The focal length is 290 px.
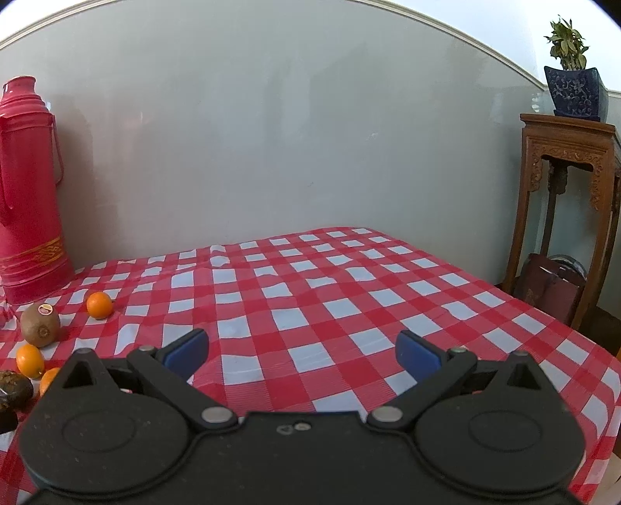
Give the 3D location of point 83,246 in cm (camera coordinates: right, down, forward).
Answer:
(-43.0, -3.5, 44.6)

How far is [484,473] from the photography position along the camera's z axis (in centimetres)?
3.4

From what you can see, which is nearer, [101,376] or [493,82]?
[101,376]

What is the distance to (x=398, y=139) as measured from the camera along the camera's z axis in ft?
1.96

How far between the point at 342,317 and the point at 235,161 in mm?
367

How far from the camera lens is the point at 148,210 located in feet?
1.57

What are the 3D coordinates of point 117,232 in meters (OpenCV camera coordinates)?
(-0.353, -0.059, 0.468)

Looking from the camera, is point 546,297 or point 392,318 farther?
point 546,297

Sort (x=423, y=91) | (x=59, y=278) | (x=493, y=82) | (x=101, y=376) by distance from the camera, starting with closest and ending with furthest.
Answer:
(x=101, y=376), (x=59, y=278), (x=423, y=91), (x=493, y=82)

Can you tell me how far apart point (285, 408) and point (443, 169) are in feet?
2.31

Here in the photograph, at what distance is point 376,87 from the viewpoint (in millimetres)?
540

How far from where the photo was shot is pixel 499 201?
77.8cm

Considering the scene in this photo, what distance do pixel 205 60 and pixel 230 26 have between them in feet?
0.30

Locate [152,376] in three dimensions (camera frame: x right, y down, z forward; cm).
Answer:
(-4.2, 3.2, 6.9)

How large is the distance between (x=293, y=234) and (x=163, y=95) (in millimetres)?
379

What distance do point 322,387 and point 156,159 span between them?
0.47 meters

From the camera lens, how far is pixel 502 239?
837 mm

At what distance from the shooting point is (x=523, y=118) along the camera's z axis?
0.58 m

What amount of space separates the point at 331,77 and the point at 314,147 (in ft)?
0.53

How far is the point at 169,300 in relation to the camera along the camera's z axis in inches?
12.90

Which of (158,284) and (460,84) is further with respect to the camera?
(460,84)

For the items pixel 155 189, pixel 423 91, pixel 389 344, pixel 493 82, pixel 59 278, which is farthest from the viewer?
pixel 493 82

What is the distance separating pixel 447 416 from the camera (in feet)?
0.17
